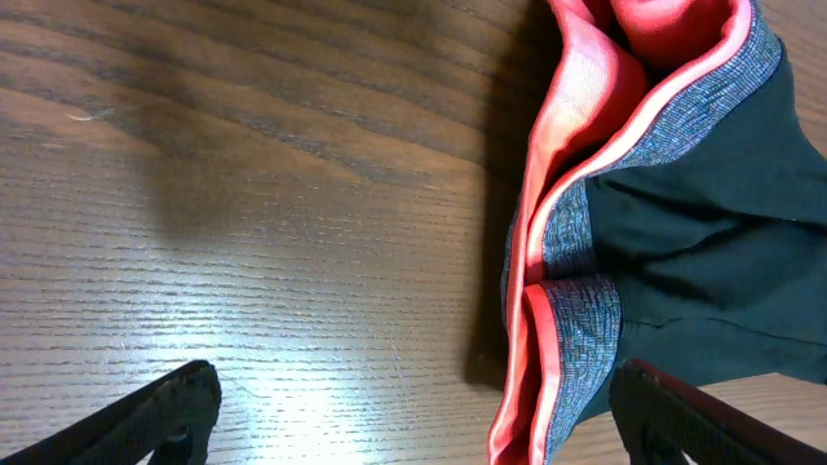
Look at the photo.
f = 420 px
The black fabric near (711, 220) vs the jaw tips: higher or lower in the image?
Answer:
Higher
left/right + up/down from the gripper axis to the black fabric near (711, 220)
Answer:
0.171 m to the right, 0.027 m down
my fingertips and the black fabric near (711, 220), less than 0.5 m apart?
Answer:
Yep
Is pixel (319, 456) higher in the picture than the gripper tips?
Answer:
Nope
